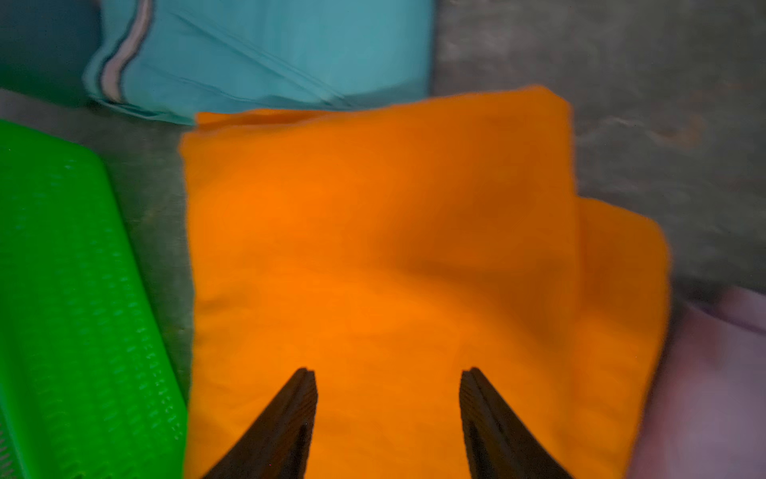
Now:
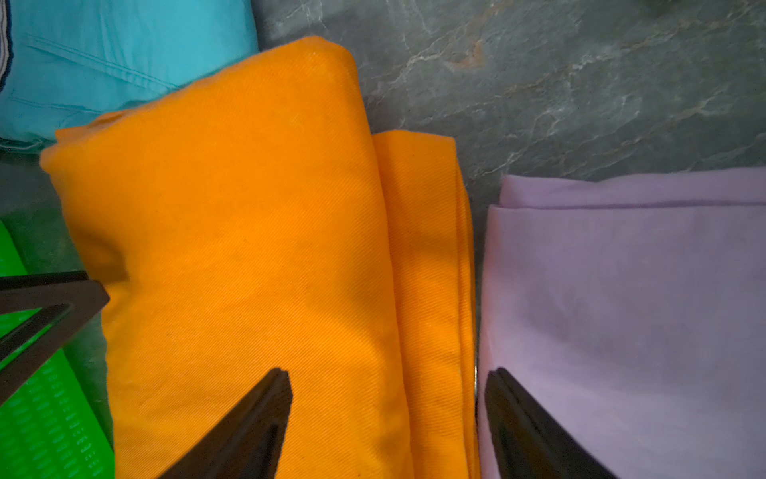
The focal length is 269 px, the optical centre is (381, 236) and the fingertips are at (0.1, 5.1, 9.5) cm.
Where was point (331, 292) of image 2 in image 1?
[493, 359]
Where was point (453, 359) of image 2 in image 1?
[608, 460]
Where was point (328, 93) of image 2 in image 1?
[544, 152]
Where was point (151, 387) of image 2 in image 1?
[246, 395]
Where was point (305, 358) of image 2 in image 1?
[439, 416]
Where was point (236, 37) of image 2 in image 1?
[417, 56]
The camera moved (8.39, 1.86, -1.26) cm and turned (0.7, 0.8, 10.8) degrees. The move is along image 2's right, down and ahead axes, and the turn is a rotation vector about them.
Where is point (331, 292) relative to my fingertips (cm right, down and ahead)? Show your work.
In image 1: (493, 359)
Lens distortion: small
Corrected for the turn = (493, 359) rotated by (-0.7, -0.8, -10.8) degrees = (510, 339)
Shift in x = 510 - 331 = 179 px
Pixels from centre = 510 - 381 = 129 px
Depth = (focal length * move right - pixels from centre * move ahead) / shift = (269 * 8.39 - 129 * (-1.26)) / 179 = (2256.91 - (-162.54)) / 179 = 2419.45 / 179 = 13.5 cm
Right of the camera: about -2.5 cm
Down from the camera: about 2.6 cm
From the fingertips = (right, down, depth) - fingertips = (-2.5, 2.6, 13.5) - (0.1, 5.1, 9.5) = (-2.6, -2.5, 4.0) cm
Between the fingers? no
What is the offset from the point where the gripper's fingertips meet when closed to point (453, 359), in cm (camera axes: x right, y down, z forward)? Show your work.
In image 1: (608, 460)
Lens distortion: small
Corrected for the turn = (608, 460) rotated by (-0.7, -0.8, -10.8) degrees = (642, 416)
Shift in x = 642 - 453 = 189 px
Pixels from centre = 642 - 381 = 261 px
Depth = (focal length * move right - pixels from centre * move ahead) / shift = (269 * 8.39 - 261 * (-1.26)) / 189 = (2256.91 - (-328.86)) / 189 = 2585.77 / 189 = 13.7 cm
Right of the camera: about 3.7 cm
Down from the camera: about 5.9 cm
From the fingertips = (right, down, depth) - fingertips = (3.7, 5.9, 13.7) - (0.1, 5.1, 9.5) = (3.6, 0.8, 4.2) cm
Between the fingers? no
